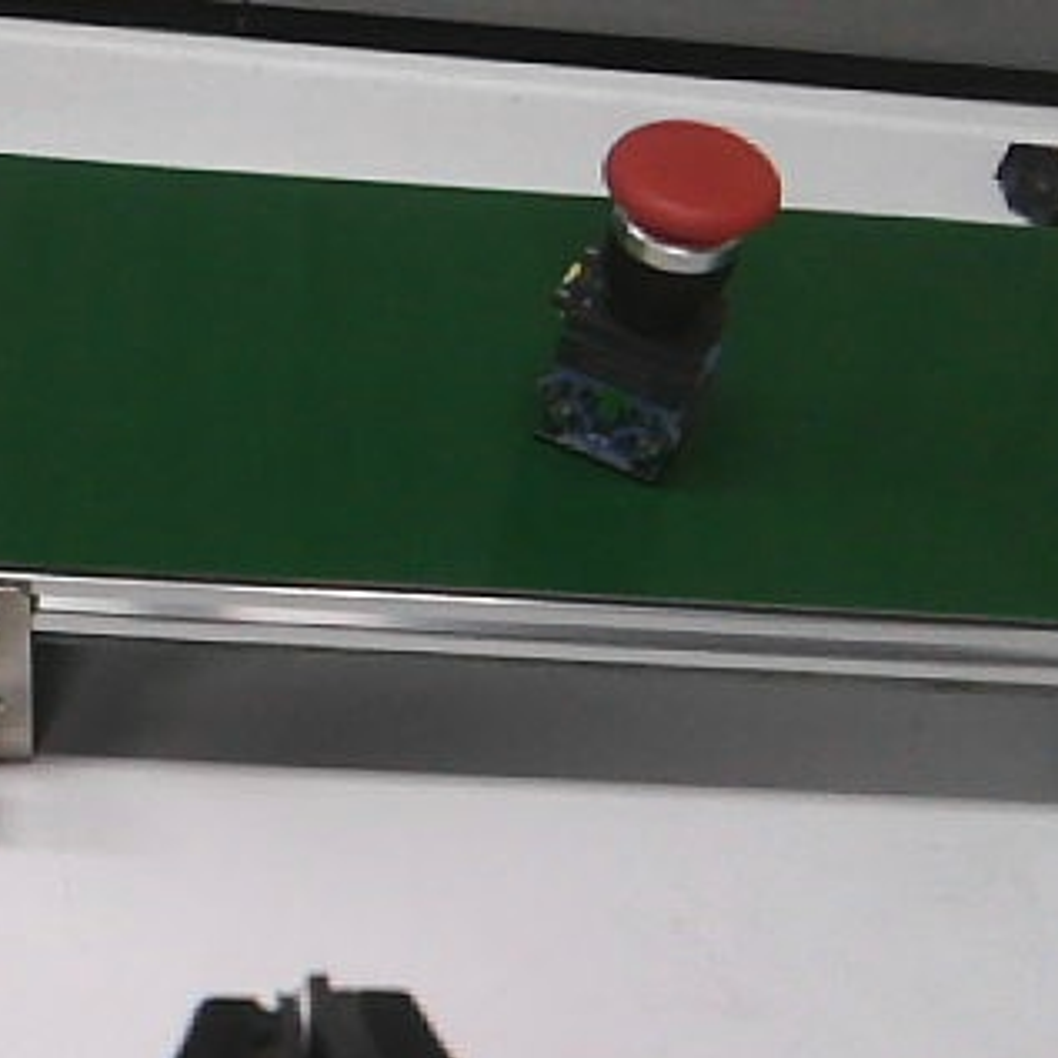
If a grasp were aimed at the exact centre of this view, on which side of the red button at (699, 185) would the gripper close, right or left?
left
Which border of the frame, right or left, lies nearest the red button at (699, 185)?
right
